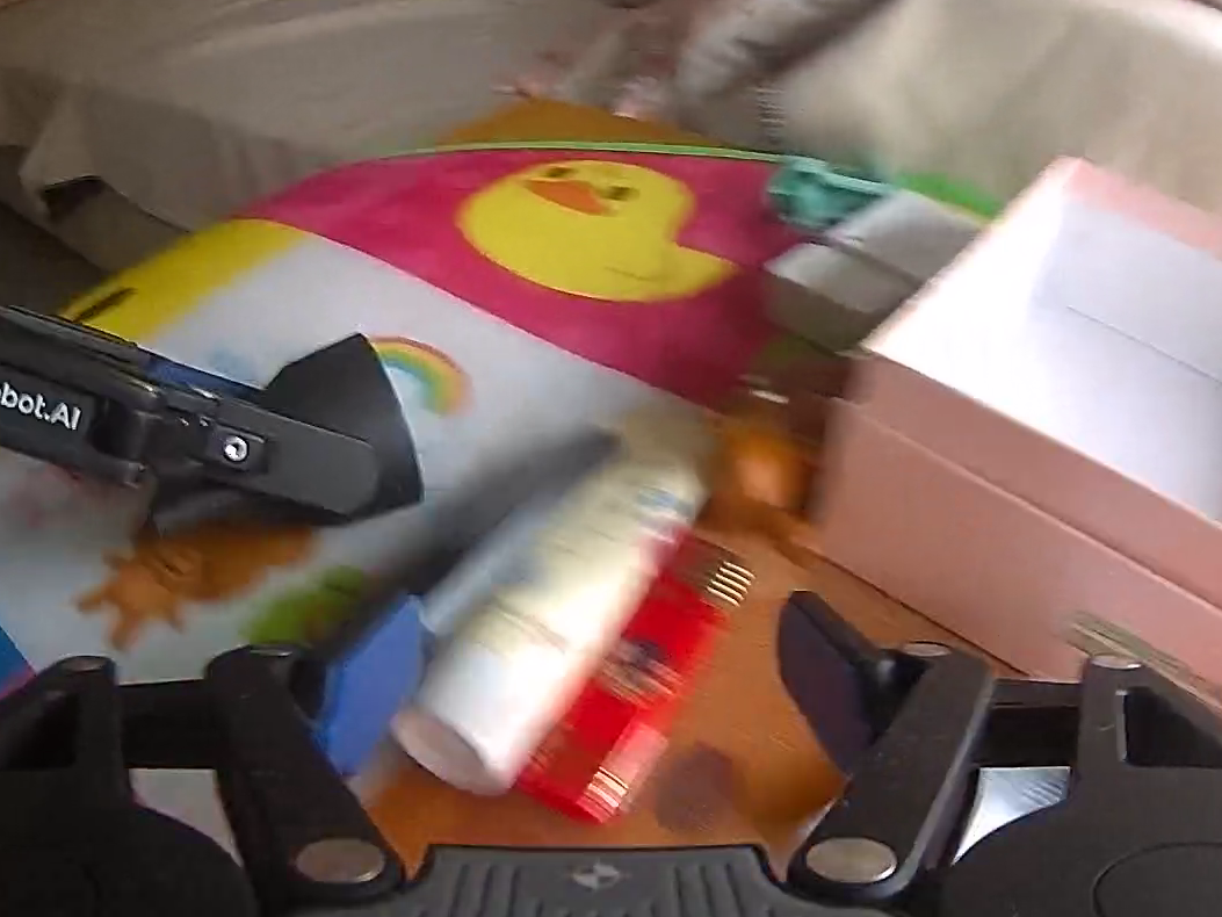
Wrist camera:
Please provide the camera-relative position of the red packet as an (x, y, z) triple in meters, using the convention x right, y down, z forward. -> (0.003, 0.072, 0.171)
